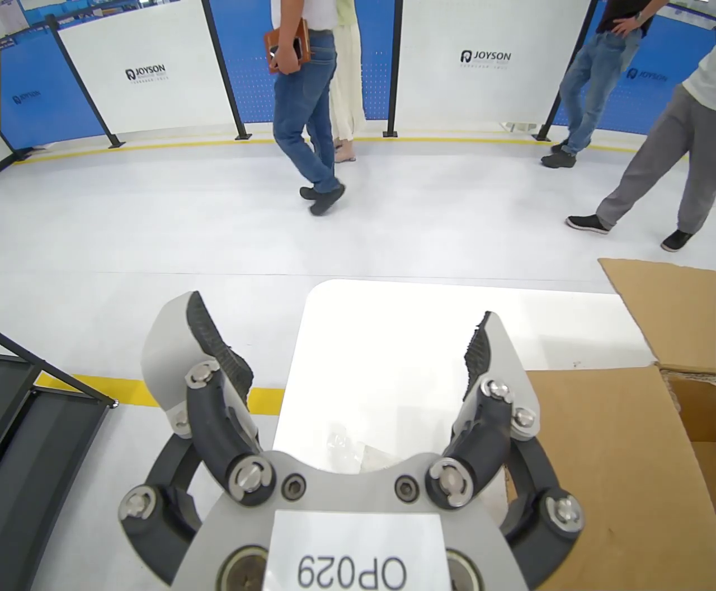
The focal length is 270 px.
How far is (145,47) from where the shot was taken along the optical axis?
2.030 m

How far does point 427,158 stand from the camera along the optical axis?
220.0 centimetres

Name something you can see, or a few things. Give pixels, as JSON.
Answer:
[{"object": "small clear bag", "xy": [352, 450]}]

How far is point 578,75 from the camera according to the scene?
1.638m

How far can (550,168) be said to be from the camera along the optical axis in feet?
6.927

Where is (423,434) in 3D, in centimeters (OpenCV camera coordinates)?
(9.3, 16.0, 31.5)

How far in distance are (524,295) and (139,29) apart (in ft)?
10.864

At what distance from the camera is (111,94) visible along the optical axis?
228.3 centimetres

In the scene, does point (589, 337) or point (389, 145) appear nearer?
point (589, 337)

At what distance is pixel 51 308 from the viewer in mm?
1321

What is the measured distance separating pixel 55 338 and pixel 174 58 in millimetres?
2404

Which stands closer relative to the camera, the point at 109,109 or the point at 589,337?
the point at 589,337

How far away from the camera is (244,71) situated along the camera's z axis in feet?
7.073

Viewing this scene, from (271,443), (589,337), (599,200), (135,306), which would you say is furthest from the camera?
(599,200)

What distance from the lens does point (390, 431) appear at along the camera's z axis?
31.8 centimetres

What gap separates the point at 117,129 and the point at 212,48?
1.347m

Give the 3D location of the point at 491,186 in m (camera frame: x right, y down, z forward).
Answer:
(1.070, -0.830, 1.916)

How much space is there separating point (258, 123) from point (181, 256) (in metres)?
1.716
